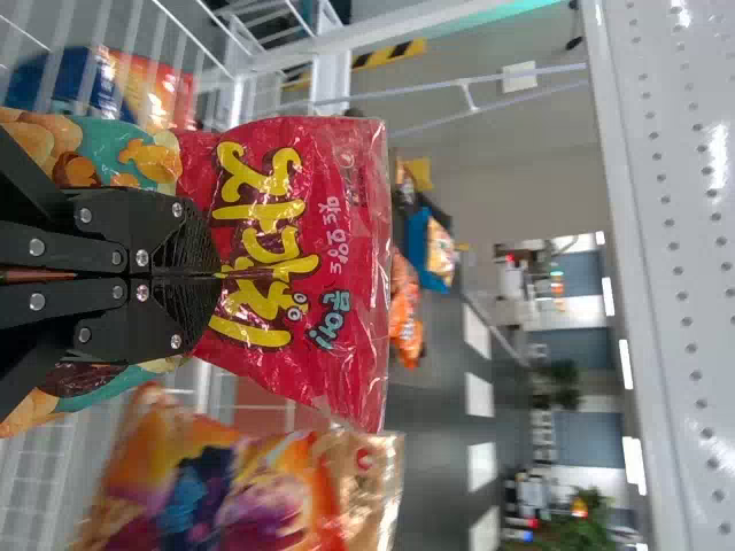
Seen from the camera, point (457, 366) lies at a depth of 551 cm.
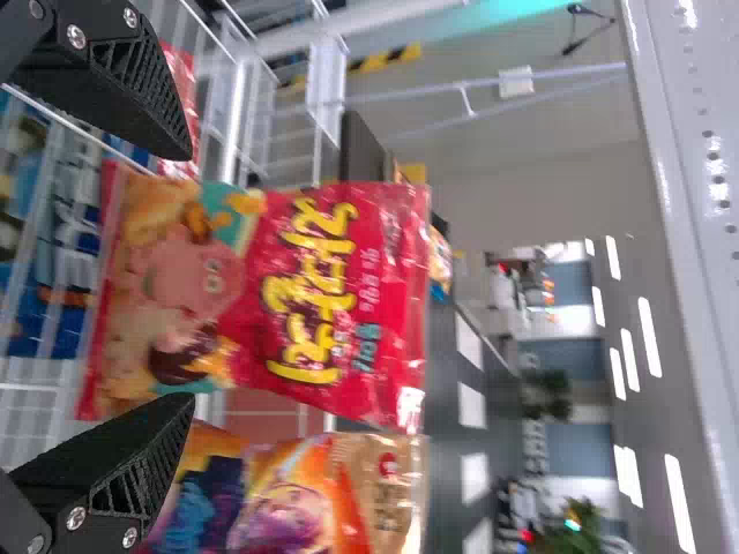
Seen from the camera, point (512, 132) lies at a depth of 164 cm.
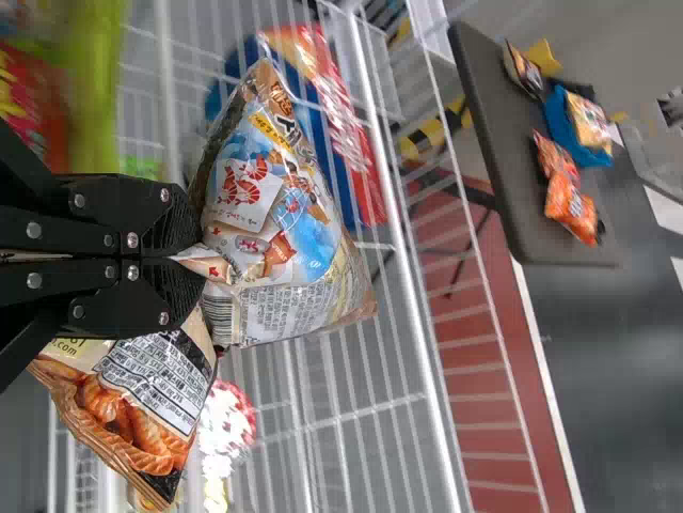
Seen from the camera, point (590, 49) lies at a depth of 157 cm.
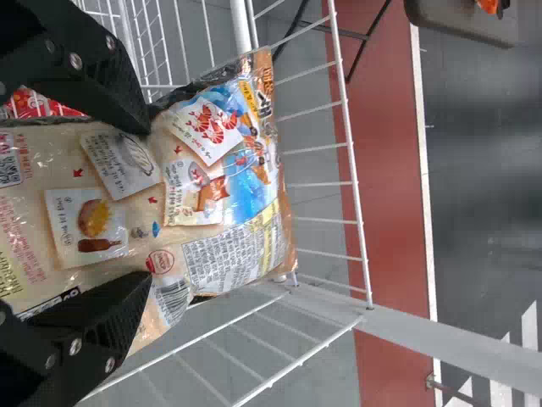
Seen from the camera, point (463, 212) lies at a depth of 274 cm.
